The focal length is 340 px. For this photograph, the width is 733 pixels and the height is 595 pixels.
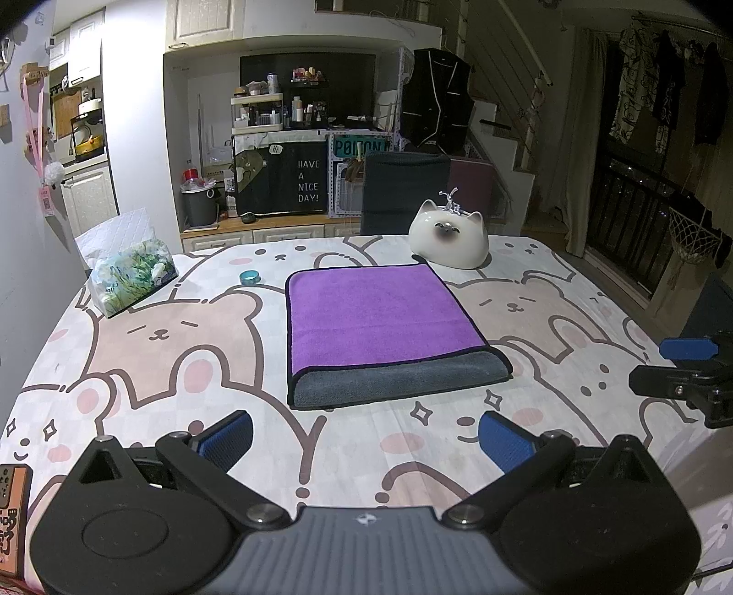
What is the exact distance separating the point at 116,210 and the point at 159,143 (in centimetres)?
56.5

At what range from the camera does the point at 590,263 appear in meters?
2.62

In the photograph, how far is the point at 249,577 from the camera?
0.136ft

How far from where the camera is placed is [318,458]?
0.35m

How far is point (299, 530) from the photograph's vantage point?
0.06m

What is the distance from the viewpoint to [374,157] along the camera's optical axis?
122.3 centimetres

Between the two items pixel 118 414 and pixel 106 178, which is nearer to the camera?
pixel 118 414

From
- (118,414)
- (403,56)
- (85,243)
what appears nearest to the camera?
(118,414)

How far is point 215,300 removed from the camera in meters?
0.56

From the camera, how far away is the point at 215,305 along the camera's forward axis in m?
0.55

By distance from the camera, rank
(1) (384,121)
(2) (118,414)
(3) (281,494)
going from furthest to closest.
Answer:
(1) (384,121) > (2) (118,414) > (3) (281,494)

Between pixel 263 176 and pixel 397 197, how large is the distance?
1129 millimetres

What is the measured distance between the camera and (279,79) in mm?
1696

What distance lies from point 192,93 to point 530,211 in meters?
2.98

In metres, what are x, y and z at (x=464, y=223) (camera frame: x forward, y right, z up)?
(0.653, 0.203, 0.226)

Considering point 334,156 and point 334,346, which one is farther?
point 334,156

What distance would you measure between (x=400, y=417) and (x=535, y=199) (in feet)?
10.36

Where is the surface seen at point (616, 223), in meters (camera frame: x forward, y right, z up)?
(2.326, 2.242, 0.991)

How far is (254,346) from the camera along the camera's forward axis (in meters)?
0.48

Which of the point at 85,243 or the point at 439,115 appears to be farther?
the point at 439,115

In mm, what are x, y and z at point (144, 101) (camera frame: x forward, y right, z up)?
(1365, -1328, 1398)

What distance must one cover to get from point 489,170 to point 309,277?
6.165 feet

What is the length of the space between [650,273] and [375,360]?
290.9cm
